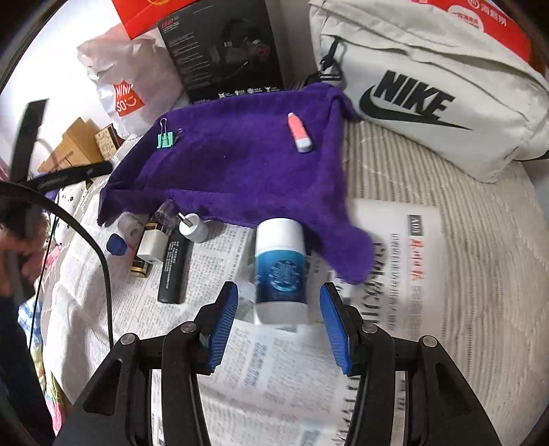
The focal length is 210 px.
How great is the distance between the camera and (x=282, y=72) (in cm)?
28.9

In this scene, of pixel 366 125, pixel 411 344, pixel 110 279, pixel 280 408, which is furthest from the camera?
pixel 366 125

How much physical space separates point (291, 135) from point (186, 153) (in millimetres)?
157

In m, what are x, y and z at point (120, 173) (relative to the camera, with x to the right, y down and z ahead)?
(-0.258, -0.098, 0.262)

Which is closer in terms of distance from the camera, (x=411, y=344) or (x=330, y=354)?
(x=411, y=344)

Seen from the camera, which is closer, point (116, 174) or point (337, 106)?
point (337, 106)

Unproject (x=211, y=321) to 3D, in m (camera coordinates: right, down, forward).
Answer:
(-0.029, 0.038, 0.081)

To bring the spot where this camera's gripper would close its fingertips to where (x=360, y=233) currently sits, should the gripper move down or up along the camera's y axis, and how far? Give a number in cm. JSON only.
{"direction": "up", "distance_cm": 3.6}

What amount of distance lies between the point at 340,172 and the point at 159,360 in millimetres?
185

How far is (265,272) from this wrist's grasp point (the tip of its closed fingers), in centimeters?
1.6

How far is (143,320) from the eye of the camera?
16.3cm

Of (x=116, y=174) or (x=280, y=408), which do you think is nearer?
(x=280, y=408)

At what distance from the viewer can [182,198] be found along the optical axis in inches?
7.19

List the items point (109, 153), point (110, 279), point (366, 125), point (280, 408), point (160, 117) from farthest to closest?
point (109, 153) > point (160, 117) > point (366, 125) > point (110, 279) > point (280, 408)

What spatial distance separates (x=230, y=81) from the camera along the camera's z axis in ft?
1.026

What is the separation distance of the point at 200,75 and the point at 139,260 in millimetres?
354

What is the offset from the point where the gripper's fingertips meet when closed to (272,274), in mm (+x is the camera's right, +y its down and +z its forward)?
(-5, -11, 1)

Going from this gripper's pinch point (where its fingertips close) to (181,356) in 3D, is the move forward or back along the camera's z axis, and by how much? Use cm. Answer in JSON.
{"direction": "back", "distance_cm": 7.0}

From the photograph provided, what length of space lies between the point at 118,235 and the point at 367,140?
1.036 ft

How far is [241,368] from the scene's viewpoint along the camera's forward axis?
5.13 inches

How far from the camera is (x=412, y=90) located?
0.153m

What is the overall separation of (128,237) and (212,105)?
0.815 ft

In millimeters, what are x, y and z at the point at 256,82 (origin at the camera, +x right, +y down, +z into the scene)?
(-40, -273, 308)

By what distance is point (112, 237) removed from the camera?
0.605ft

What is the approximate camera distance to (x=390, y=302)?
0.438ft

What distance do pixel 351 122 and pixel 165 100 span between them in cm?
37.0

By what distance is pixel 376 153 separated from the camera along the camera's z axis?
0.703 ft
